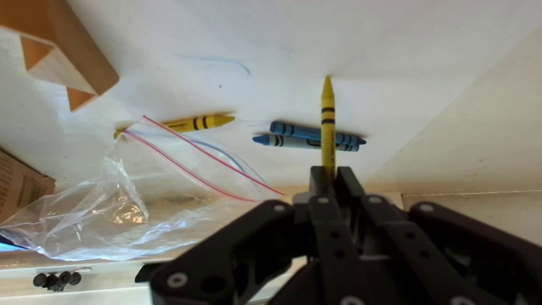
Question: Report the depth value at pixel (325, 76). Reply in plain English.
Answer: From the viewpoint of this photo, pixel (325, 76) is 17.9 centimetres away.

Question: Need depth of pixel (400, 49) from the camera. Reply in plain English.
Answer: The z-distance from the camera to pixel (400, 49) is 16.2 centimetres.

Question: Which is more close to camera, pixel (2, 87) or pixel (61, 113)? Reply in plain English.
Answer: Between pixel (61, 113) and pixel (2, 87), the nearer to the camera turns out to be pixel (2, 87).

